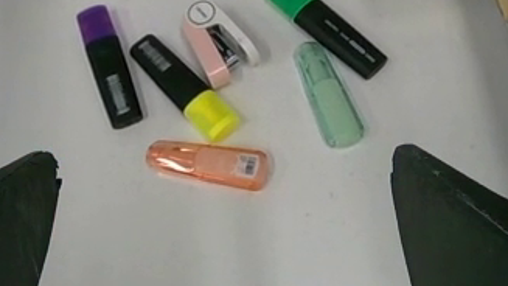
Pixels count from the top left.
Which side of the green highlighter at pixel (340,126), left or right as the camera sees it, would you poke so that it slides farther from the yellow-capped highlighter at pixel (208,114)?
left
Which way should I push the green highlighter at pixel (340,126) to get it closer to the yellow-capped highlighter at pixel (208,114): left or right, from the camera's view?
left
